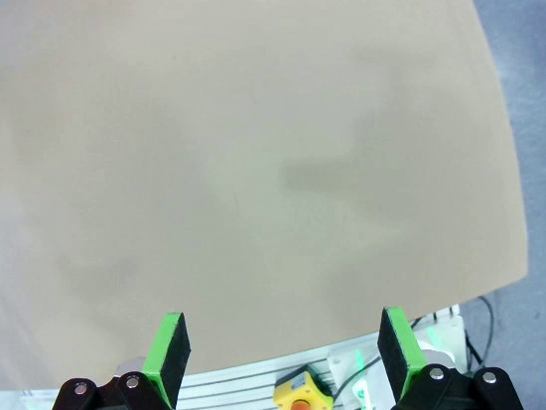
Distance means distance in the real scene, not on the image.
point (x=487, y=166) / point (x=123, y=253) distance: 0.440 m
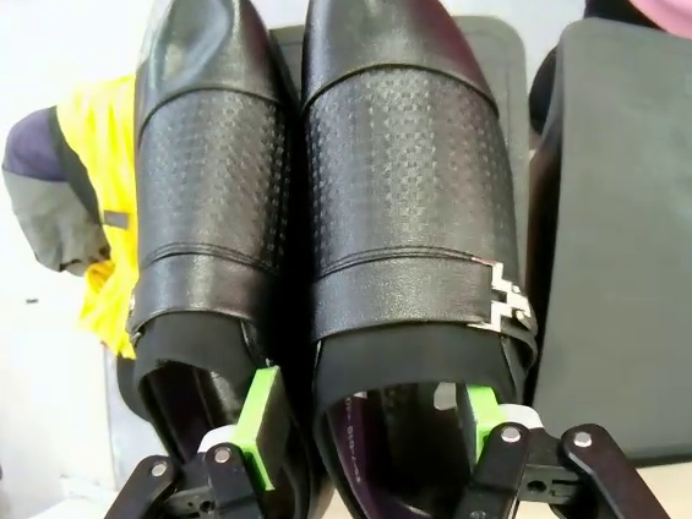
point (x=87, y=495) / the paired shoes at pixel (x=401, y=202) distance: 1.899 m
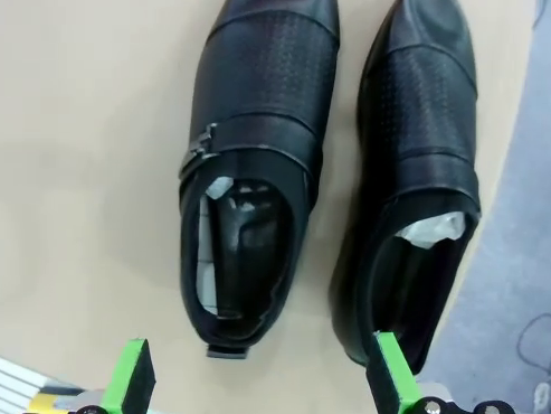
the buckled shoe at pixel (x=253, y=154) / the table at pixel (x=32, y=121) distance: 0.204 m
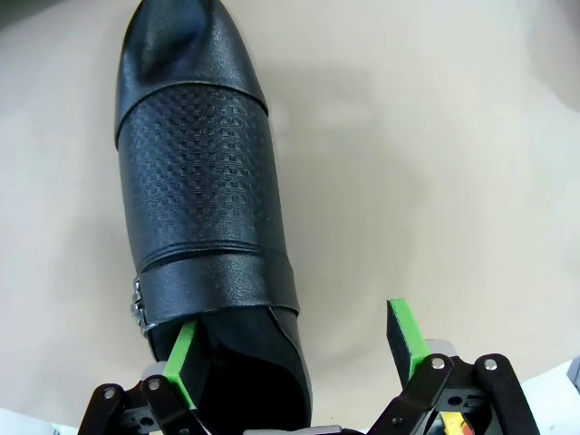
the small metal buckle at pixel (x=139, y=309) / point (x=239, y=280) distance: 0.051 m
